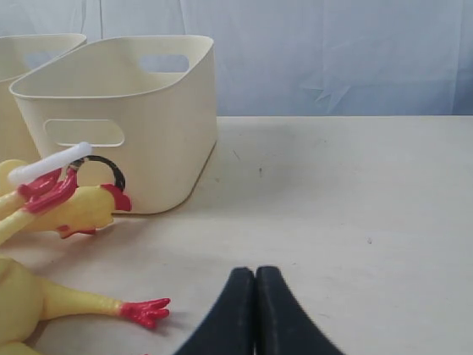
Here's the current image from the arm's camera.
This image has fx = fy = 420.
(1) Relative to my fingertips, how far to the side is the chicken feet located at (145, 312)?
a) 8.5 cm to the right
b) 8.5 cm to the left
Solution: b
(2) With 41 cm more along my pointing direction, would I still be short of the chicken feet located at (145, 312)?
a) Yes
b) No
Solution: b
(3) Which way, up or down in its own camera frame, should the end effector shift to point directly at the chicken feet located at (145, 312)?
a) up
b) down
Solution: b
